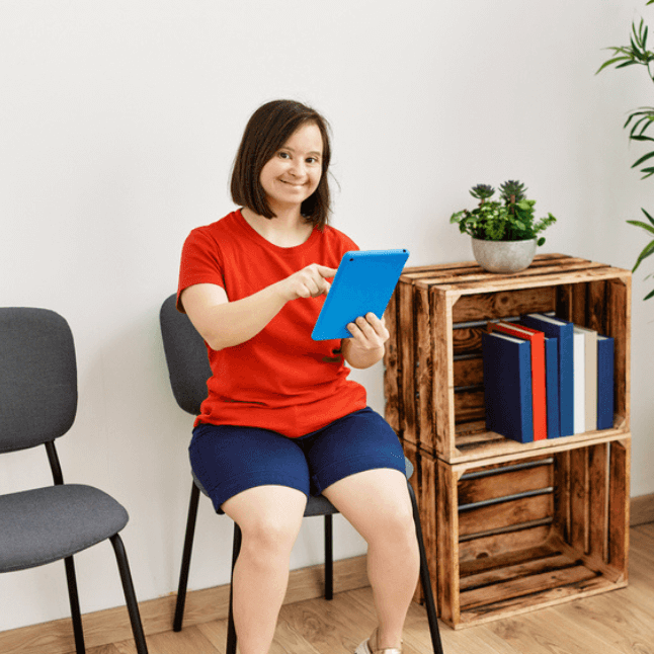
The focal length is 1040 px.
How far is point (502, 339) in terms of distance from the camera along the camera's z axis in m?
2.55

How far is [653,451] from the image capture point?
3090 millimetres

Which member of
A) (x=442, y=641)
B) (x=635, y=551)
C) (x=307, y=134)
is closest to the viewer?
(x=307, y=134)

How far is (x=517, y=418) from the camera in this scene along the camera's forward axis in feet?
8.29

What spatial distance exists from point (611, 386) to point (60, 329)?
4.42 ft

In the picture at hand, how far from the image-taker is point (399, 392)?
105 inches

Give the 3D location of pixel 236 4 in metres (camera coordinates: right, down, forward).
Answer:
(-0.21, -0.74, 2.42)

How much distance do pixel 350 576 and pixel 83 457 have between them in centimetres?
78

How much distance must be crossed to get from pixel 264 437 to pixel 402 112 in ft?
3.15

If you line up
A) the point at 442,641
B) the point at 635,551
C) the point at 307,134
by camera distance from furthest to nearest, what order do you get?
the point at 635,551, the point at 442,641, the point at 307,134

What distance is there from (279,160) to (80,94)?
544 millimetres

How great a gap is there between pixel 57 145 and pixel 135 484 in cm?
81

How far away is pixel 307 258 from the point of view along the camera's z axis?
215 centimetres

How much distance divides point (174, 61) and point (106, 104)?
0.60ft

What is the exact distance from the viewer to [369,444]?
2119 millimetres

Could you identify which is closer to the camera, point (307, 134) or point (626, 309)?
point (307, 134)

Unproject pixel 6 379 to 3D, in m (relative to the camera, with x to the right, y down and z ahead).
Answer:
(-0.68, 0.11, 2.25)

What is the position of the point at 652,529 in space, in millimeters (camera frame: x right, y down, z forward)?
(976, 609, 3074)

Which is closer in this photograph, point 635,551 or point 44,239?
point 44,239

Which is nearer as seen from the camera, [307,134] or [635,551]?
[307,134]

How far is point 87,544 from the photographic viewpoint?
1.92m

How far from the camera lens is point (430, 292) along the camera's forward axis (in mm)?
2446

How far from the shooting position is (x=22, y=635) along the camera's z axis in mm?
2441
